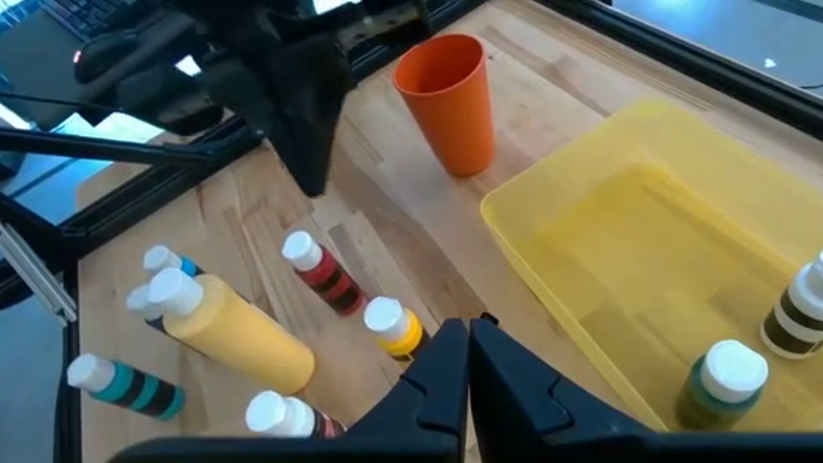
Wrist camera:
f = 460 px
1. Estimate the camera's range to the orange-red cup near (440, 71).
Around 45.3 cm
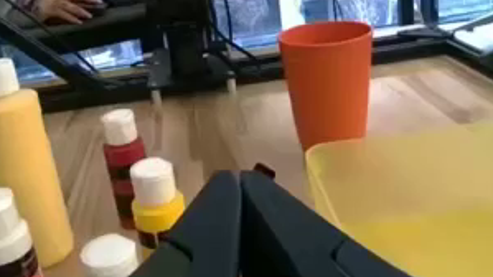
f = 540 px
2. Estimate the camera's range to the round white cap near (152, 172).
Around 32.9 cm
